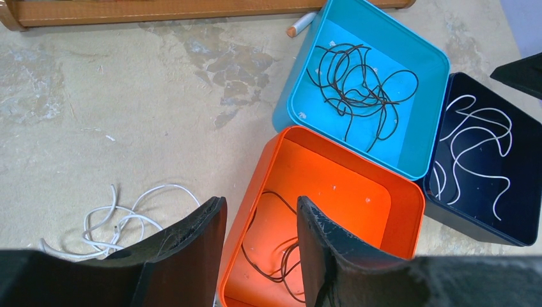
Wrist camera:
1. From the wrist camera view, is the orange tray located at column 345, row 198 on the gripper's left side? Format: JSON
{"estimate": false}
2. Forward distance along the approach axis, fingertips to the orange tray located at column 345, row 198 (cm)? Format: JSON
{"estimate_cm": 10.9}
